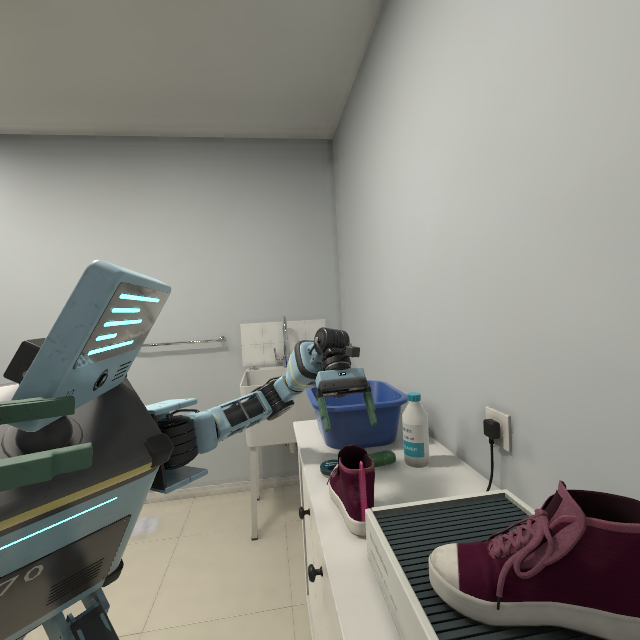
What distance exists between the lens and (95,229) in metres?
2.30

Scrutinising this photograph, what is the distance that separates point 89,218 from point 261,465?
201.9cm

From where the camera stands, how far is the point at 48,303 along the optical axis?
2.27 metres

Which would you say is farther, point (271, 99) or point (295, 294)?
point (295, 294)

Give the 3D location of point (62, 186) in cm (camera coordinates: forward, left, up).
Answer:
(226.6, 165.4, 85.7)

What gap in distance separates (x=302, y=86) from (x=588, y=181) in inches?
69.39

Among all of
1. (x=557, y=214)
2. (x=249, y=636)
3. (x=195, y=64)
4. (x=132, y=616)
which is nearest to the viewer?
(x=557, y=214)

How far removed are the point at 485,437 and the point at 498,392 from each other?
141 millimetres

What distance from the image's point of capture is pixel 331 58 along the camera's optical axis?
169.7cm

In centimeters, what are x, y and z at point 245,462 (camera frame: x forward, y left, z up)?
(248.2, 52.4, -100.3)

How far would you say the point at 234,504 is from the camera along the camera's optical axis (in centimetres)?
231.4

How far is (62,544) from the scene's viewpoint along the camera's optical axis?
586 mm

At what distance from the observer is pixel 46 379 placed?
416mm

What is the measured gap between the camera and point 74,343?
1.381ft

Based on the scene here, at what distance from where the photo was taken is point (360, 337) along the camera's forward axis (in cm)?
205.9

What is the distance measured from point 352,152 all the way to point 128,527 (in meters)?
1.96

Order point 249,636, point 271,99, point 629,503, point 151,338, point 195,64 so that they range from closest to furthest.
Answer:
point 629,503, point 249,636, point 195,64, point 271,99, point 151,338

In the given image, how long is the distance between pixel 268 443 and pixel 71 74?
209.0 centimetres

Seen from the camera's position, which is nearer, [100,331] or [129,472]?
[100,331]

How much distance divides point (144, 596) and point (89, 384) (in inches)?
64.16

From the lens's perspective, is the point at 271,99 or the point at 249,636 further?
the point at 271,99

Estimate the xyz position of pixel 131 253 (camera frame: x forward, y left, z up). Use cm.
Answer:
(233.7, 124.9, 44.0)

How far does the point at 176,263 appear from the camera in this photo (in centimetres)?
238.0
